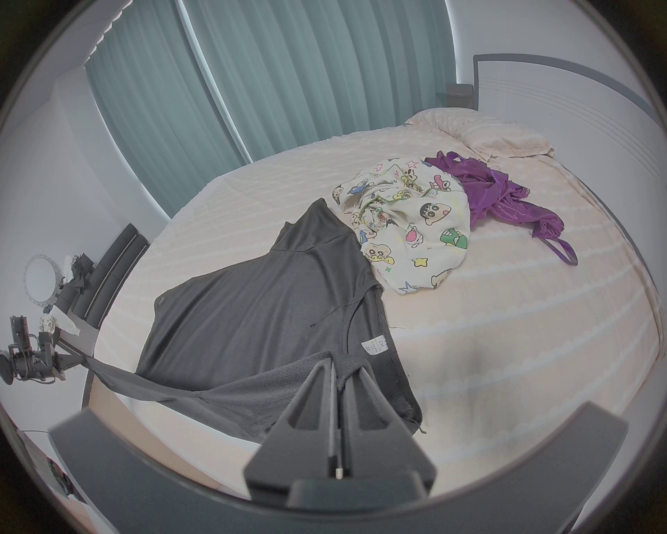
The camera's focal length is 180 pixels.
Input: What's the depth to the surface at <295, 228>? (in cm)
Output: Around 39.2cm
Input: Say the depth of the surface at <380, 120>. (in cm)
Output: Around 112.1cm
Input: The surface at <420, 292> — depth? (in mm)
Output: Around 250mm
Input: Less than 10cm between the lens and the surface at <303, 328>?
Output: No
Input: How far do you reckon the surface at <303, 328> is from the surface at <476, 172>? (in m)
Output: Around 0.400m
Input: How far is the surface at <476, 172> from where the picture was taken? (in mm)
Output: Around 247mm
